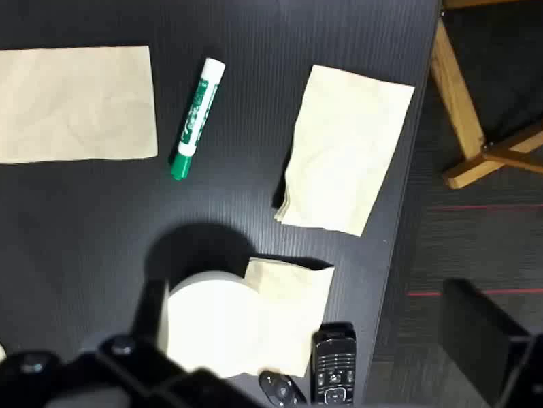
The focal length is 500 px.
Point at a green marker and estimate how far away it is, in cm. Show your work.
Pixel: (214, 67)
Edge pixels: (176, 179), (216, 60)
Apparent size = sqrt((216 - 176)^2 + (179 - 60)^2) = 126 px
Real size: about 11.9 cm
Depth = focal length * real size / apparent size = 500 * 11.9 / 126 = 47.2 cm
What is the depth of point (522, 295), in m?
1.665
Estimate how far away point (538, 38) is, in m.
1.337
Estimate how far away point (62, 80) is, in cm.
46.5
